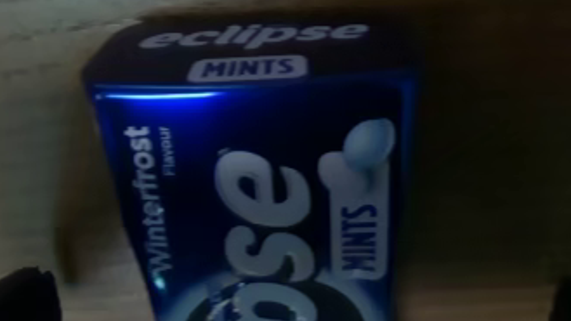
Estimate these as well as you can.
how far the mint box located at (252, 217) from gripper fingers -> Looks like 3.4 centimeters.
